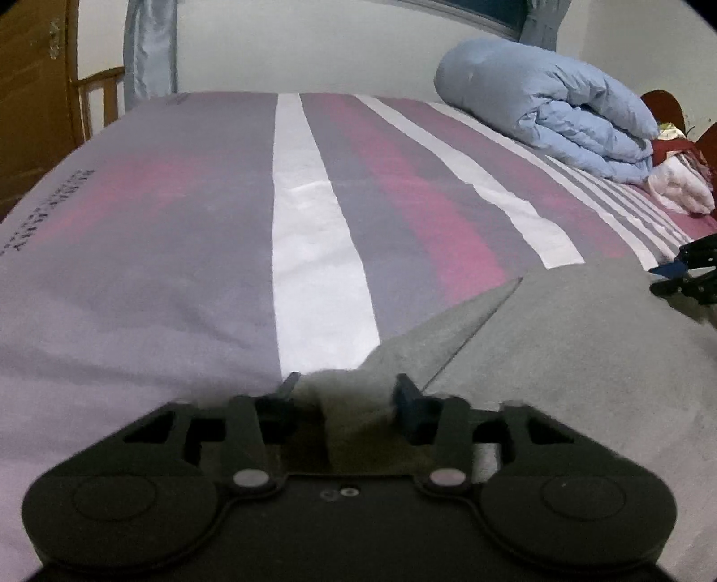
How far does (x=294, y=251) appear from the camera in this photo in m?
0.202

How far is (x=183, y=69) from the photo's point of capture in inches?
35.96

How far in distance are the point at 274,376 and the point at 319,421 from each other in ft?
0.092

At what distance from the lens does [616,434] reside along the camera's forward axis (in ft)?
0.401

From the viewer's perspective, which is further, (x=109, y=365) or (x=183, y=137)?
(x=183, y=137)

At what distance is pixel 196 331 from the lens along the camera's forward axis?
0.480ft

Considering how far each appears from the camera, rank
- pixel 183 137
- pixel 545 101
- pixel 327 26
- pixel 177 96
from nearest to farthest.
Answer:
pixel 183 137
pixel 545 101
pixel 177 96
pixel 327 26

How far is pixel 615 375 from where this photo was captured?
14.9 cm

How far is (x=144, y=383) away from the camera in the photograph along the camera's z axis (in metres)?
0.121

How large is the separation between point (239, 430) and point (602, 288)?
0.266 metres

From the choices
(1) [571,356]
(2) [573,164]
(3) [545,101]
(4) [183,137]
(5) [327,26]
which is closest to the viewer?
(1) [571,356]

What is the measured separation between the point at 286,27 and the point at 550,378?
4.535ft

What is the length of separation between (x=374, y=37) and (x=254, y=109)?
0.911 meters

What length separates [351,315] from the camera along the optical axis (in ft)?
0.552

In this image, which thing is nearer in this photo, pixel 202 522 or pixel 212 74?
pixel 202 522

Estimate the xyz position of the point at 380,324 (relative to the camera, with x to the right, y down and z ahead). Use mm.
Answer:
(15, 10, 166)

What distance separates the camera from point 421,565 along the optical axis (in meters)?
0.039

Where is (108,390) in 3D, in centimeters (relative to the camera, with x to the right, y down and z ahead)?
(-10.4, 3.7, 11.4)

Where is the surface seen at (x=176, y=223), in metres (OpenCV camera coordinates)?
(-0.123, -0.058, 0.209)

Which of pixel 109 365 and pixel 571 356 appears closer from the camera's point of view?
pixel 109 365

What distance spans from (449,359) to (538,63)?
27.58 inches

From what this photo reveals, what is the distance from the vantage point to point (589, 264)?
9.25 inches

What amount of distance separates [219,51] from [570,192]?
124.8cm
